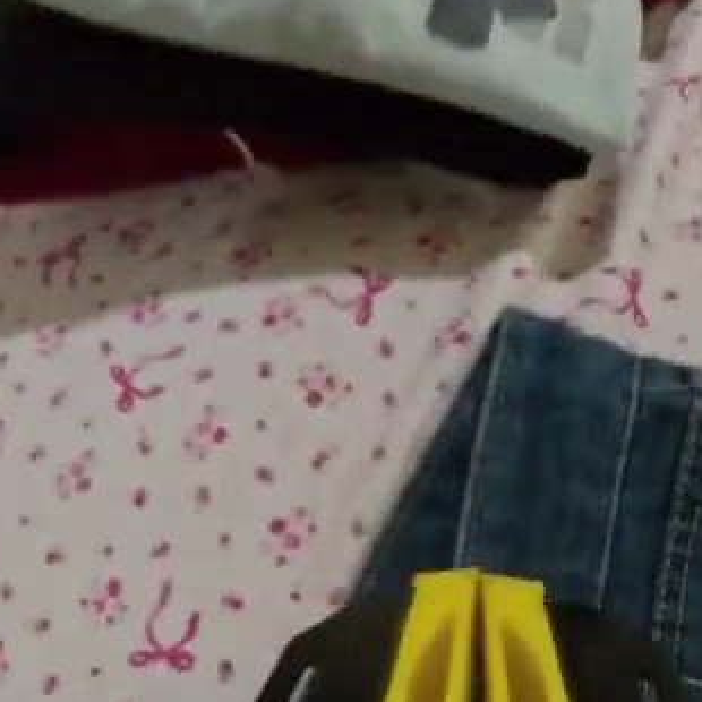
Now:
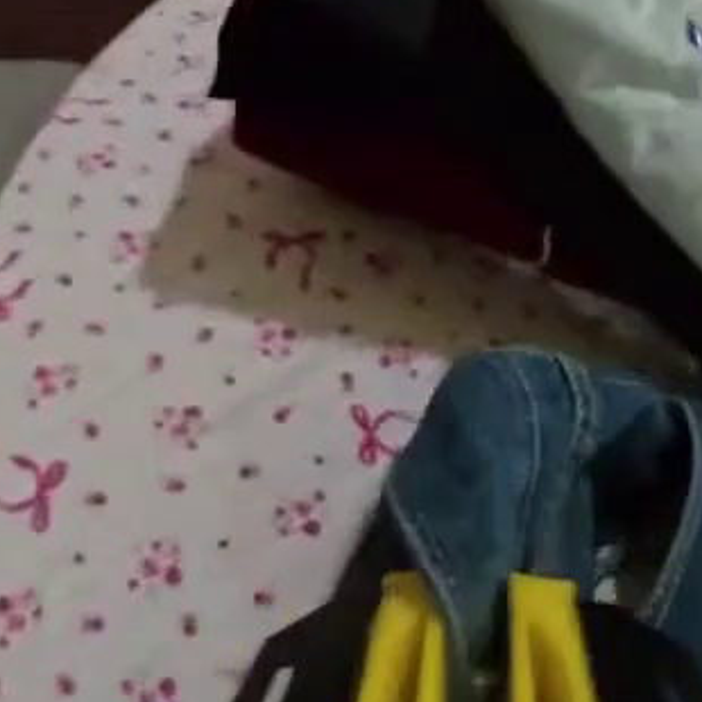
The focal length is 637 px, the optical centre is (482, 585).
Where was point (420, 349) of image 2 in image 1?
[164, 290]
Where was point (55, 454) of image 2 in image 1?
out of view
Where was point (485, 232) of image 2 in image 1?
[190, 160]
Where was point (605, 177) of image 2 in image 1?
[205, 55]
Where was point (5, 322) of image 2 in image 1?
out of view
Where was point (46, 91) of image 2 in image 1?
hidden
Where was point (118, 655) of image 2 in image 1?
out of view
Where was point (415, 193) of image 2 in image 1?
[116, 163]
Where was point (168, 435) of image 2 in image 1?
out of view
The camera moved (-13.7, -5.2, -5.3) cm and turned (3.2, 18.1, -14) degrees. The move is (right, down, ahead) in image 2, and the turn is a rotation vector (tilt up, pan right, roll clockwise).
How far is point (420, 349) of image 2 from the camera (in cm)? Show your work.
Same point in image 1: (164, 290)
Lens distortion: too large to triangulate
Depth by eye ~ 23.7 cm
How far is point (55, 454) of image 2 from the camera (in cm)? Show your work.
Same point in image 1: out of view, so can't triangulate
Depth by eye ~ 18.0 cm
